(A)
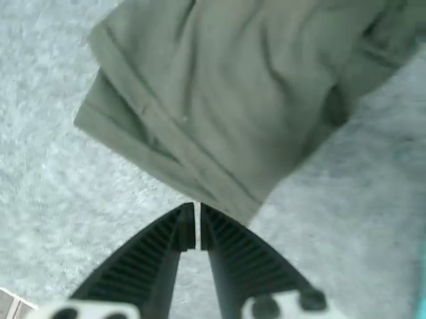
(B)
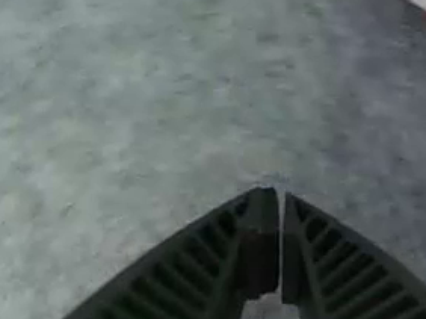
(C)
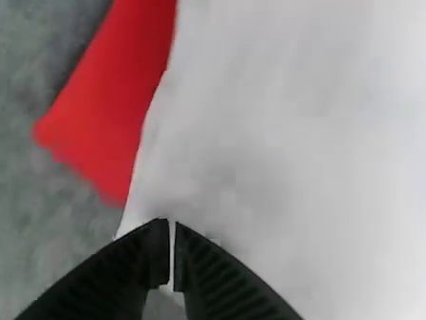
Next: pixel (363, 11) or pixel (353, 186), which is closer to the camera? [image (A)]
pixel (363, 11)
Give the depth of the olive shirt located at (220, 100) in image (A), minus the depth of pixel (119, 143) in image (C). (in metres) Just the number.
0.060
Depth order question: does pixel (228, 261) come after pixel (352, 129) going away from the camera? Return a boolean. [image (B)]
false
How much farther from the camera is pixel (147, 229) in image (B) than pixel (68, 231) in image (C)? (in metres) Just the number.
0.075
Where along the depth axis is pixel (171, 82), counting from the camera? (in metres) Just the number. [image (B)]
0.244
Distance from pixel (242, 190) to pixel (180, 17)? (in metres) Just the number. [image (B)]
0.065
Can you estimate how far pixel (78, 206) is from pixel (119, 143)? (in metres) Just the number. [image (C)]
0.050
